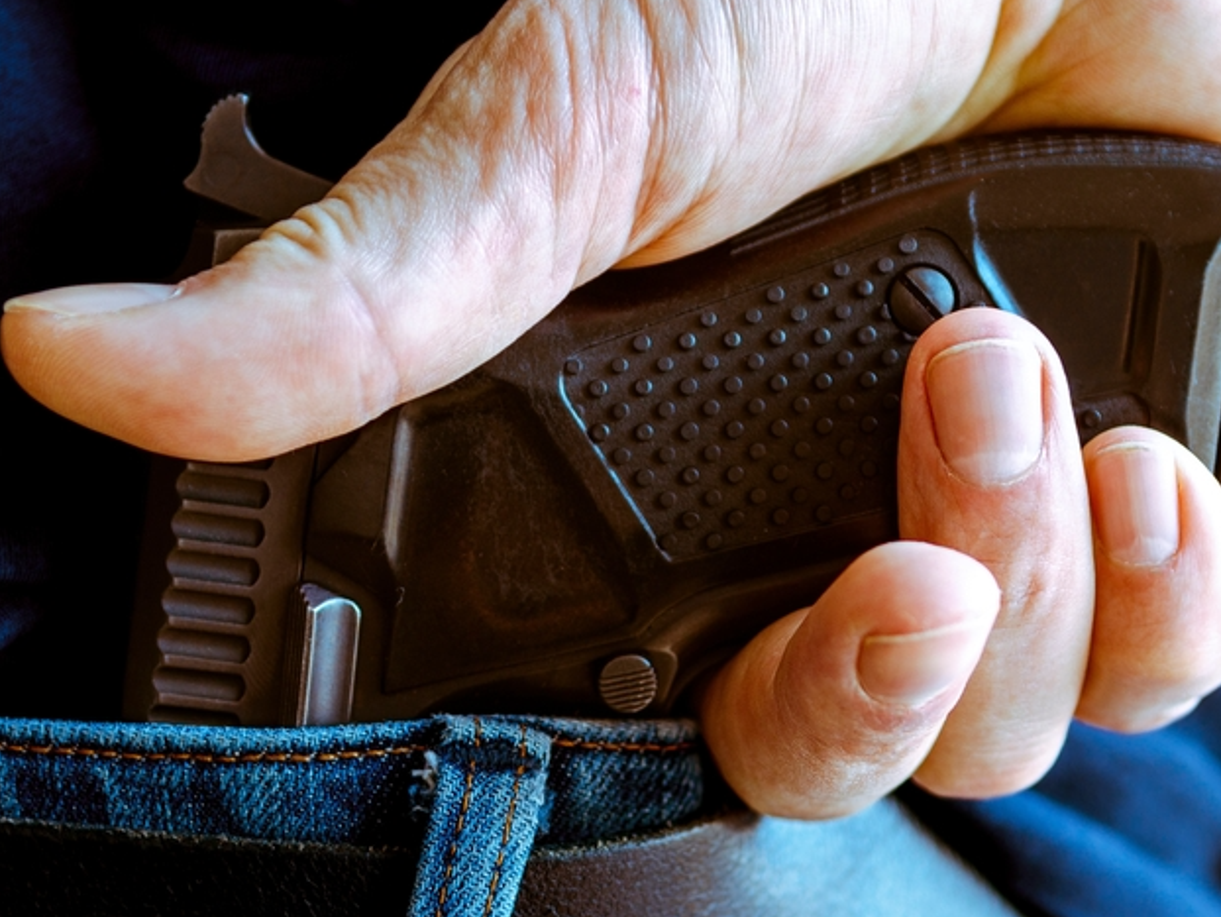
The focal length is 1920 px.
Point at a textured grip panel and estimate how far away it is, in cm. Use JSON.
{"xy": [762, 403], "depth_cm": 18.4}
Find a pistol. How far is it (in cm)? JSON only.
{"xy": [668, 434], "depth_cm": 18.4}
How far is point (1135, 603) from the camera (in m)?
0.200
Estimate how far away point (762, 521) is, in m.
0.186
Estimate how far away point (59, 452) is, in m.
0.189
